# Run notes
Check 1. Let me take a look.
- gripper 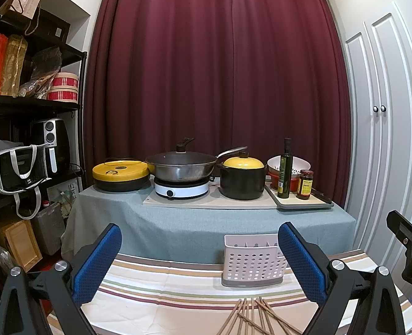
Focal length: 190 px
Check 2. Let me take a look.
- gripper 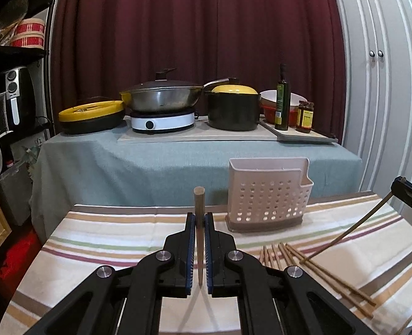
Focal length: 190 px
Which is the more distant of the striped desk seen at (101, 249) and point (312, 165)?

point (312, 165)

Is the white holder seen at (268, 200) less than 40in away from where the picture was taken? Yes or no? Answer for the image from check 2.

Yes

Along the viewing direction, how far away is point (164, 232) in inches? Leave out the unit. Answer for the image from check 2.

15.0

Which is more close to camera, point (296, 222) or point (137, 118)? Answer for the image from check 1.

point (296, 222)

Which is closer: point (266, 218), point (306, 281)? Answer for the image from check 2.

point (306, 281)

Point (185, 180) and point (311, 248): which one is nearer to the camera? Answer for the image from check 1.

point (311, 248)

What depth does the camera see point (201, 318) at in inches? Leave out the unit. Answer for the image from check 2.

8.1

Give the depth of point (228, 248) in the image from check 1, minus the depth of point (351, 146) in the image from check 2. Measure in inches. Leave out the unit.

-19.4

